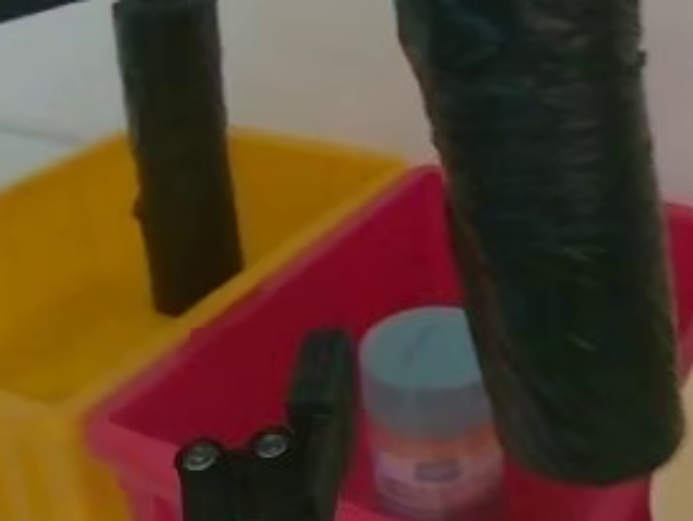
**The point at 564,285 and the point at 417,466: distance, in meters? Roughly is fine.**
approx. 0.20 m

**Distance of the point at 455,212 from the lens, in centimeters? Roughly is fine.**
approx. 16 cm

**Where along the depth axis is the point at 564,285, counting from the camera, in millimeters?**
approx. 155 mm

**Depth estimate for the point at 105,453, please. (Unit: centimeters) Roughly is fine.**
approx. 34 cm

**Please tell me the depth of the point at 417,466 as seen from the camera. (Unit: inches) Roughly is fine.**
approx. 13 in

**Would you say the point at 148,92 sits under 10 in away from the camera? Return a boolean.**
false

